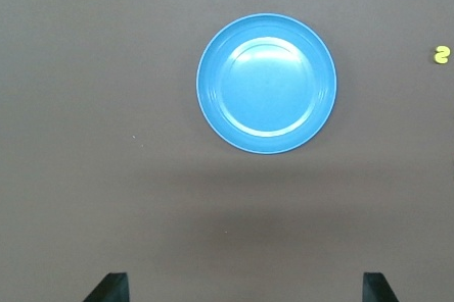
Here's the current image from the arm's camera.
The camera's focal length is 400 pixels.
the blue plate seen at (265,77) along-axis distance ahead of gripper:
419 mm
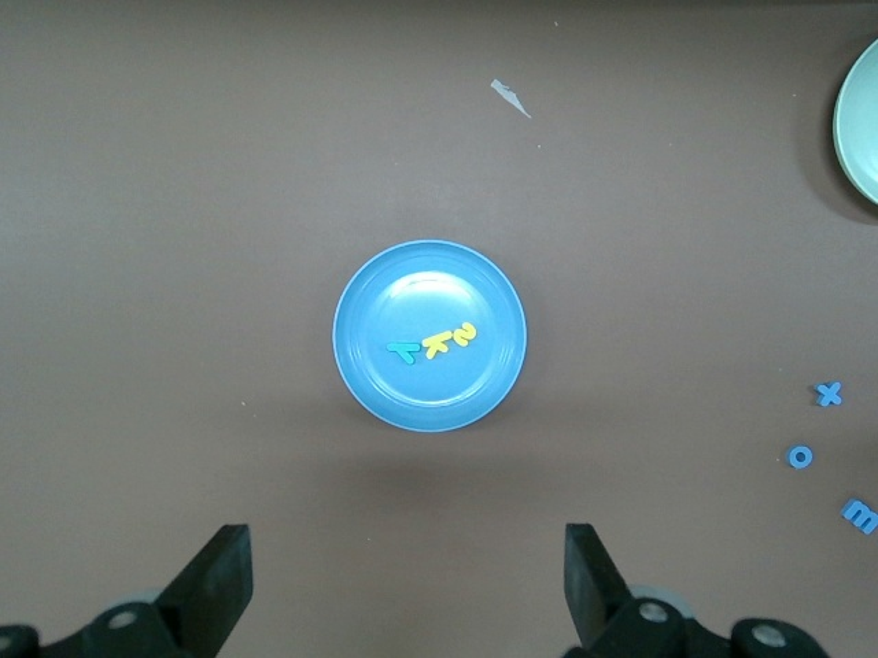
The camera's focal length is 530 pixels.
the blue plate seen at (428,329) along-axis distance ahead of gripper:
398 mm
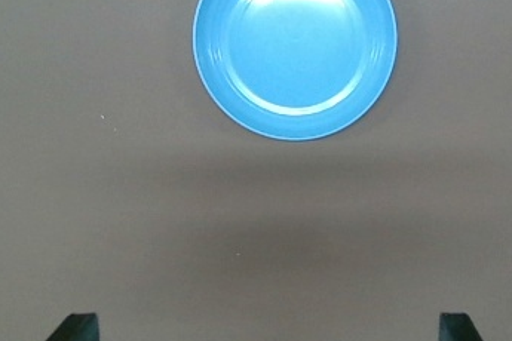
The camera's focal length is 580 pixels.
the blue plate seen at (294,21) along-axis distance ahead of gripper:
417 mm
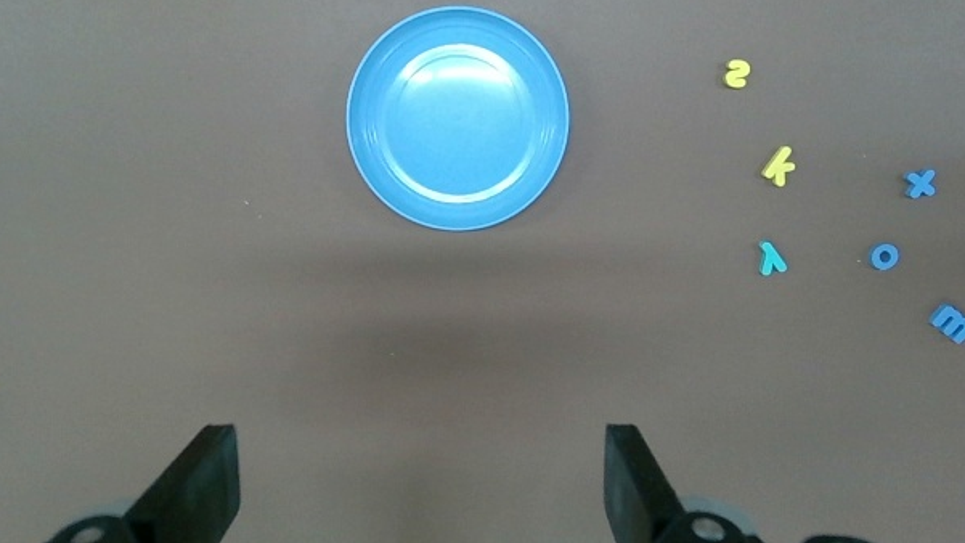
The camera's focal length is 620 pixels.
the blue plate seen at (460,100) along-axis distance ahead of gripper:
412 mm
